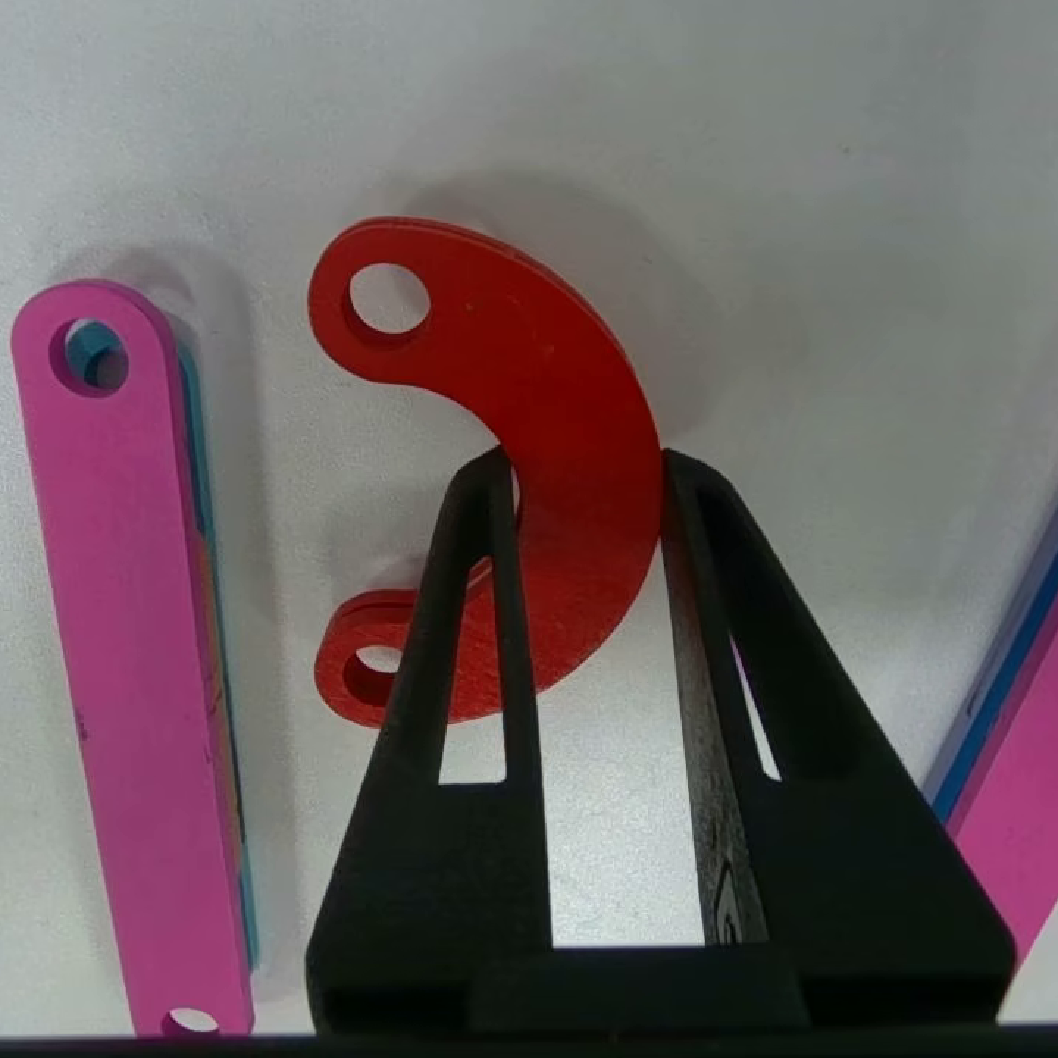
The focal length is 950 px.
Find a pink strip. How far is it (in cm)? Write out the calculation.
Location: (127, 647)
Opposite edges: (66, 672), (220, 646)
Size in the image = sqrt((220 - 66)**2 + (672 - 646)**2) = 156 px
Actual size ~ 2.2 cm
Depth = focal length * actual size / size in the image = 950 * 2.2 / 156 = 13.4 cm
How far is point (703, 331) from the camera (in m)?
0.13
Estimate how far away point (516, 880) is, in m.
0.07
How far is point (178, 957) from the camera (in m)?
0.15
